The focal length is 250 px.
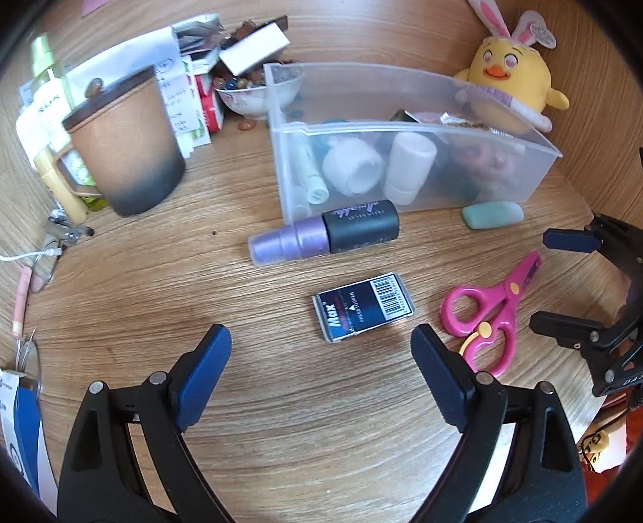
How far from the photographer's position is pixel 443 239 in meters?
0.161

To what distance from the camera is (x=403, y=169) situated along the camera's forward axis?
132 millimetres

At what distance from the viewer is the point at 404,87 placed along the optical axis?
0.216m

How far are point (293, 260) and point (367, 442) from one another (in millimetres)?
110

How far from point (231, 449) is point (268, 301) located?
84 mm

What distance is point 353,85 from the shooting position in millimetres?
209

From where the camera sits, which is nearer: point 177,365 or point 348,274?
point 177,365

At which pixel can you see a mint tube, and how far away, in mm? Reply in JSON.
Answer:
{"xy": [492, 215], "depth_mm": 160}

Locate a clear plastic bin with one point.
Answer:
(539, 169)

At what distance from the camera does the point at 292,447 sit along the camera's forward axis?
9.2cm

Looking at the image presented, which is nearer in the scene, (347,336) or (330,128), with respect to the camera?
(330,128)

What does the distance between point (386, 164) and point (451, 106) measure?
0.226 m

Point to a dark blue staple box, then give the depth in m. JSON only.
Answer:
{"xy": [363, 307], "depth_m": 0.126}

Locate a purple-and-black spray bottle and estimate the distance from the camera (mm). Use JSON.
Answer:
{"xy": [325, 233], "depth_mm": 134}

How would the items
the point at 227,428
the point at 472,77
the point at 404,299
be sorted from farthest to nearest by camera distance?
the point at 472,77, the point at 404,299, the point at 227,428

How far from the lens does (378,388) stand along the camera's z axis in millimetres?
109

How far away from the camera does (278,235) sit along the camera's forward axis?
0.135 m

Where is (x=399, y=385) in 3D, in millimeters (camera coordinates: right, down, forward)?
(39, 63, 109)

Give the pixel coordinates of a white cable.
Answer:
(29, 255)

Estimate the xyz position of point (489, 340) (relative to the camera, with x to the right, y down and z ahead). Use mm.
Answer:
(96, 45, 112)

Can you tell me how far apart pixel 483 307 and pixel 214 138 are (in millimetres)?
297

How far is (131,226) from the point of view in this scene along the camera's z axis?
16.6 cm

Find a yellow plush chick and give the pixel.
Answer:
(510, 76)
